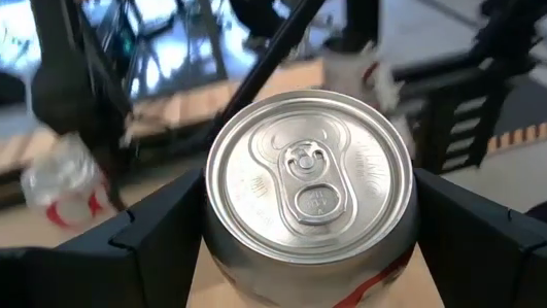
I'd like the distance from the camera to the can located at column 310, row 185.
8.6 cm
